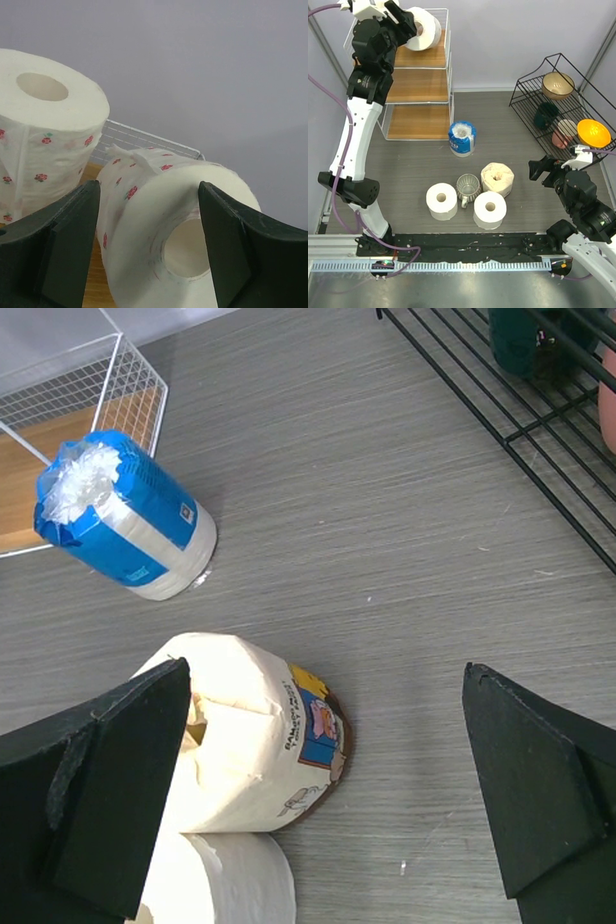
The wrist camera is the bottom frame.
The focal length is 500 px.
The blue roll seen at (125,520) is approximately ninety-nine millimetres in width.
